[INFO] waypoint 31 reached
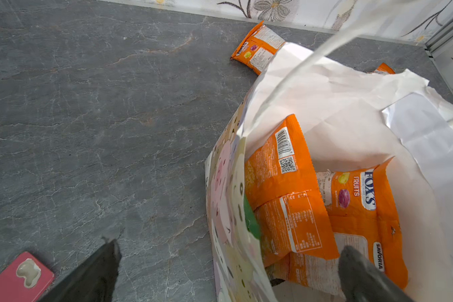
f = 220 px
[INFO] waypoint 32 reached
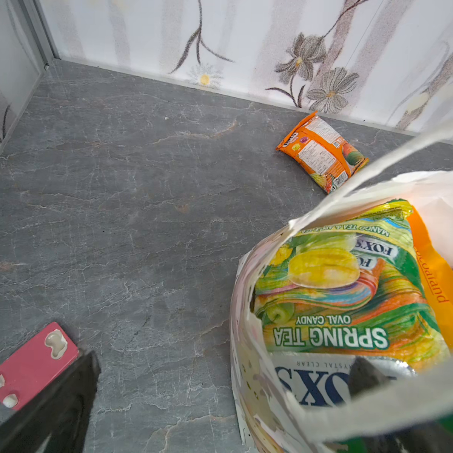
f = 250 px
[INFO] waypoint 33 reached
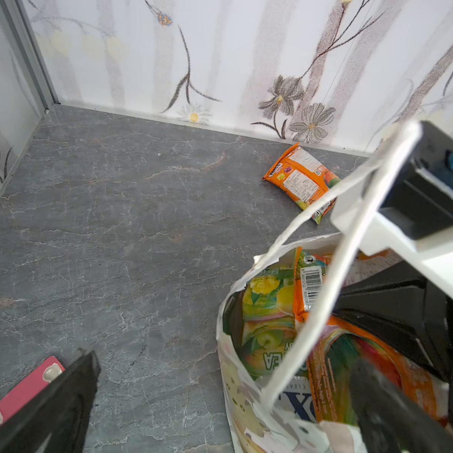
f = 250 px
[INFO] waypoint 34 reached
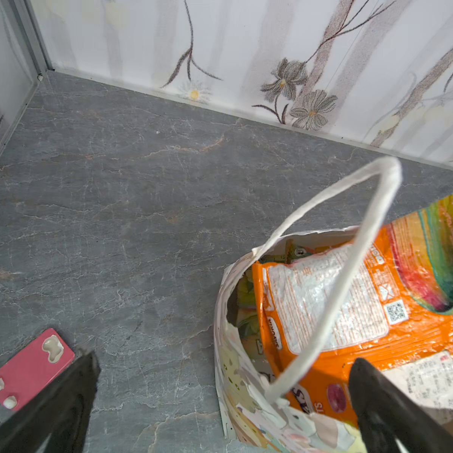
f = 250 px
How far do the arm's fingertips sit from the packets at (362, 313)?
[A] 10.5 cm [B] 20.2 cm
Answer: [A] 10.5 cm
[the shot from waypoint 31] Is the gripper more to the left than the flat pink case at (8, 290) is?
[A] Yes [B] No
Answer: [B] No
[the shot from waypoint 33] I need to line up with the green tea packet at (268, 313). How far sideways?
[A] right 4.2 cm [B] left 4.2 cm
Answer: [A] right 4.2 cm
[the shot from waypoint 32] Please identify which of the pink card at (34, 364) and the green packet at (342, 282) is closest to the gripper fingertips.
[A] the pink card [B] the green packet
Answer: [B] the green packet
